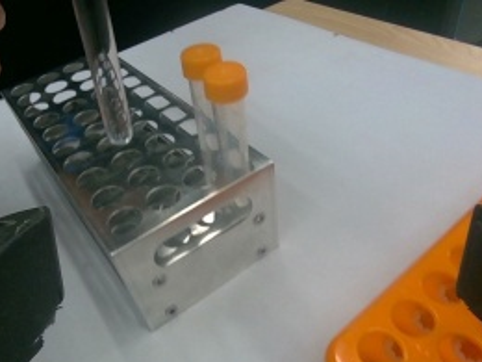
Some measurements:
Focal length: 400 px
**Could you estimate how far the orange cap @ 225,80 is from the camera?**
7.3in

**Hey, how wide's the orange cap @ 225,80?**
0.8in

